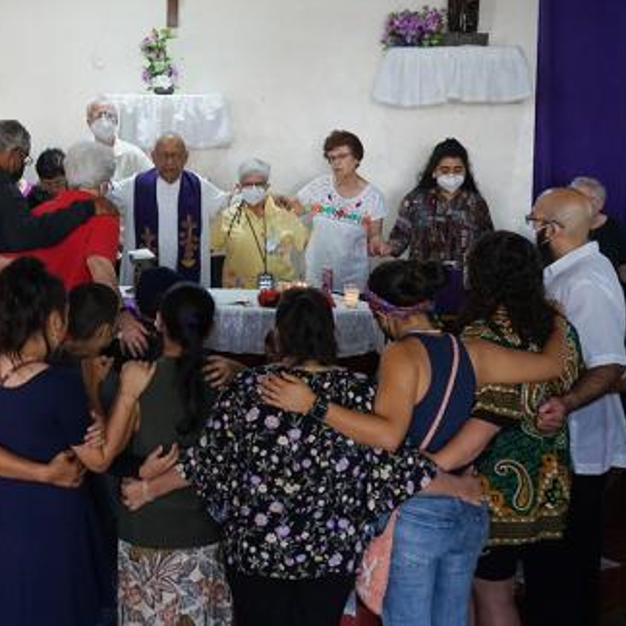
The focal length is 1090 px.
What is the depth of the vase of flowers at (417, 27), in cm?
661.3
